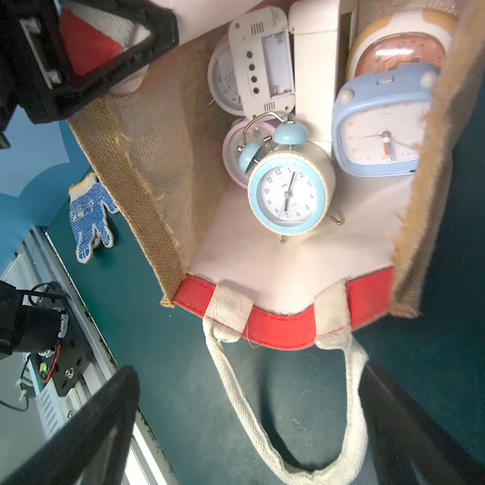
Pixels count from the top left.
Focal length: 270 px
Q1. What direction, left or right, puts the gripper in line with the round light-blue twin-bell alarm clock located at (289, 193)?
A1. right

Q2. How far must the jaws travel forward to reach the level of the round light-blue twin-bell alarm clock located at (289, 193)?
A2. about 6.3 inches

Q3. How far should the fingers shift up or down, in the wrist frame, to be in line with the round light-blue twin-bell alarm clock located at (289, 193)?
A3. up by 0.6 inches

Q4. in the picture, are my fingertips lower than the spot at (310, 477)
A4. no

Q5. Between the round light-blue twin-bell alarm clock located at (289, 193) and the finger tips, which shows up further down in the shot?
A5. the finger tips

